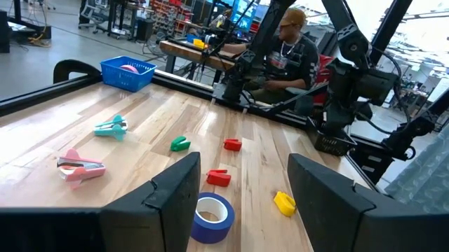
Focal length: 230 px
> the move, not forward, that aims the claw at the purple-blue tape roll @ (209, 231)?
Left: 3.1 cm, down: 15.5 cm.
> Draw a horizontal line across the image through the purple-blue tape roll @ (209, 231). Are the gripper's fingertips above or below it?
Above.
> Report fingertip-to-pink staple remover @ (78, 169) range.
28.7 cm.
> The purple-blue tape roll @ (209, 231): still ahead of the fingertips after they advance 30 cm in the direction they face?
Nope.
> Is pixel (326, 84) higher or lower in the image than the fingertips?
Higher.
